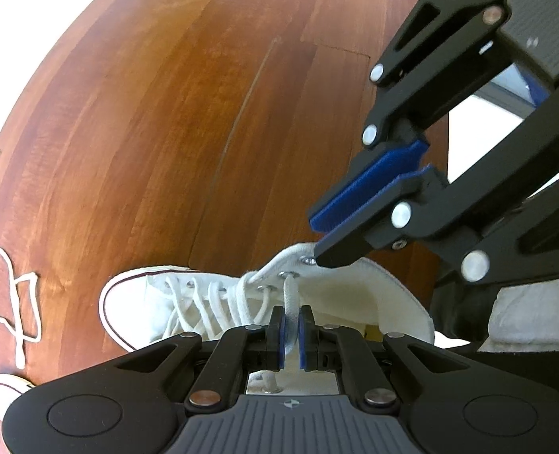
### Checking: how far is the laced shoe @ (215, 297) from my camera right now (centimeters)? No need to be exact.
18

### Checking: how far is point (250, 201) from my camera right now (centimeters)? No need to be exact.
27

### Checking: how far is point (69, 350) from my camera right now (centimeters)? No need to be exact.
24

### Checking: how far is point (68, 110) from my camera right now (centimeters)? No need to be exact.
33

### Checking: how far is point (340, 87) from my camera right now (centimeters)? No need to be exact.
30

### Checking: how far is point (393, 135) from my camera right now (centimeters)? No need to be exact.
9

